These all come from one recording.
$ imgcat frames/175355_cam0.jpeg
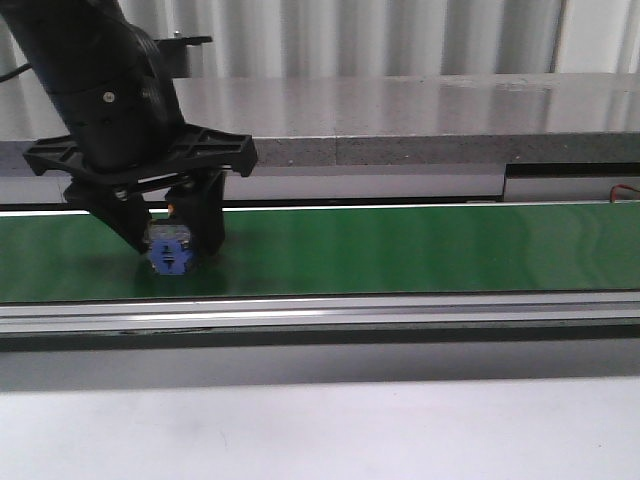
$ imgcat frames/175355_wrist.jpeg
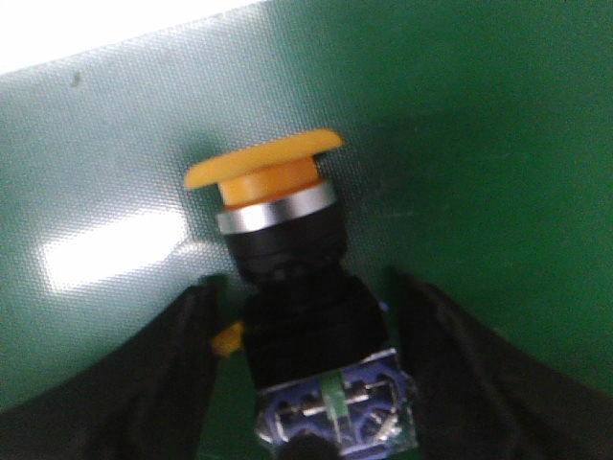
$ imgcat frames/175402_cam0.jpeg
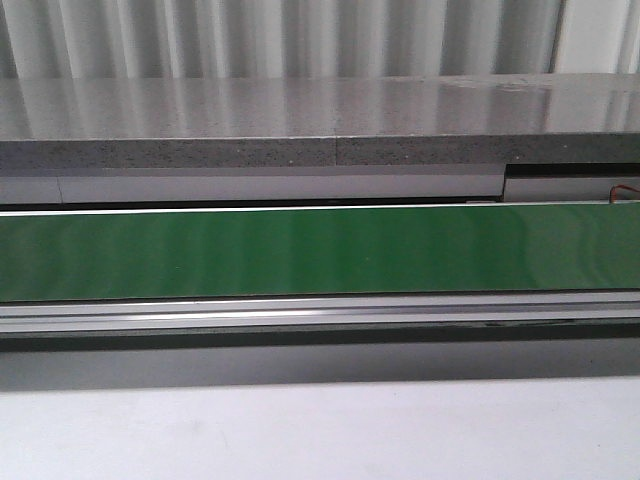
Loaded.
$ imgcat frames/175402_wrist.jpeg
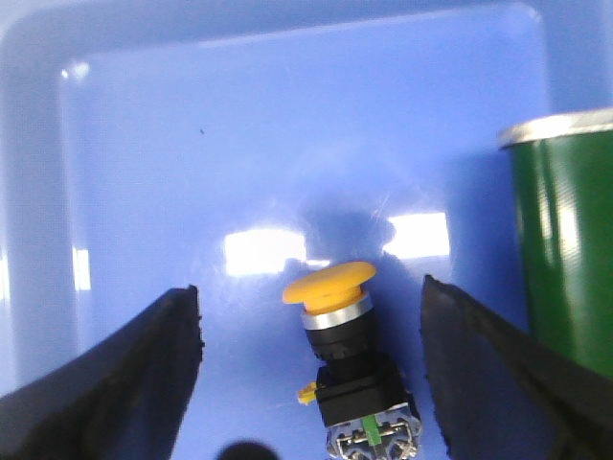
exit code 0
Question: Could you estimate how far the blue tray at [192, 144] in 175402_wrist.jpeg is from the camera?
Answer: Roughly 214mm.

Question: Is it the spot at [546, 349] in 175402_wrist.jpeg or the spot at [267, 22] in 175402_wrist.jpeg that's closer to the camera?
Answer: The spot at [546, 349] in 175402_wrist.jpeg is closer.

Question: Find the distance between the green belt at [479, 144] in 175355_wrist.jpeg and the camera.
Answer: 138mm.

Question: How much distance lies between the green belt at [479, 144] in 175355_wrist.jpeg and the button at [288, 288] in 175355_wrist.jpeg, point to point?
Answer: Approximately 72mm.

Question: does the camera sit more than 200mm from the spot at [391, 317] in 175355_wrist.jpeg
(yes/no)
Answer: No

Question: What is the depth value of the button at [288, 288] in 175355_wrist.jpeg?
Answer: Approximately 111mm.

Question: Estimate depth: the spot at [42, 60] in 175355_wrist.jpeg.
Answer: About 131mm.

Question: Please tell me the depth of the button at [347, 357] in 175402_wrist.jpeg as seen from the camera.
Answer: The depth is 174mm.

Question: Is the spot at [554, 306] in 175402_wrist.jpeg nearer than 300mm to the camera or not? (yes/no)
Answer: Yes

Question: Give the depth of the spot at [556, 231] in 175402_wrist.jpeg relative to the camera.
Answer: Its depth is about 134mm.

